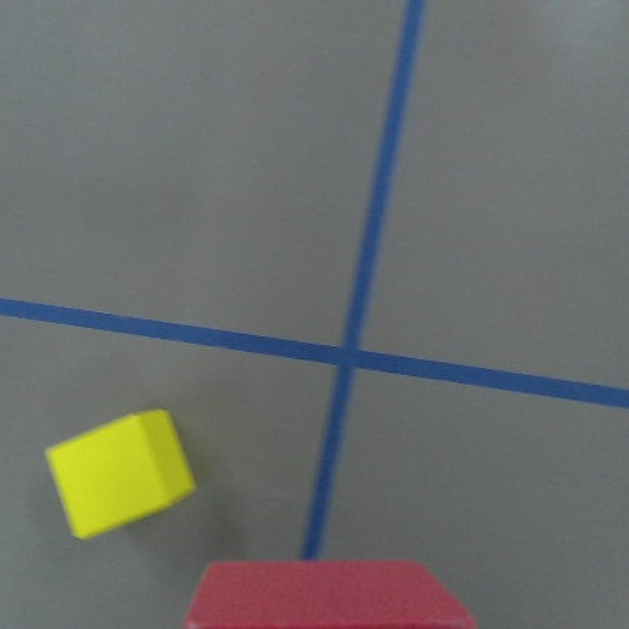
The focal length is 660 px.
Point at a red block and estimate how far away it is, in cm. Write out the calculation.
Pixel: (307, 621)
Edge pixels: (186, 621), (473, 621)
Size in pixels = 473 - 186 = 287 px
Real size ≈ 5.2 cm
Distance from the camera = focal length * real size / size in pixels = 660 * 5.2 / 287 = 12.0 cm
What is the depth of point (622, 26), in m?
0.341
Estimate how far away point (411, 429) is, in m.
0.354
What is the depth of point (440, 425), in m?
0.352
